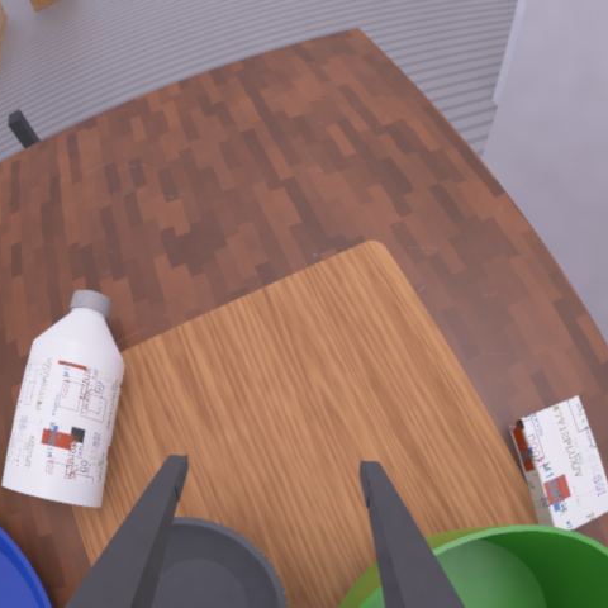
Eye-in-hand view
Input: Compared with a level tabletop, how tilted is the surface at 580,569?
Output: 87°
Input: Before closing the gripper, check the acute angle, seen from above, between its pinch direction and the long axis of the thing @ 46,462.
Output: 87°
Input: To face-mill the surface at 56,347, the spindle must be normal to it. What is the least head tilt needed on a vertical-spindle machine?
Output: 6°
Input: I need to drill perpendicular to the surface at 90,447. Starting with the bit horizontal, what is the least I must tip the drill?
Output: 22°
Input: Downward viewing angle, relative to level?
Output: 64°
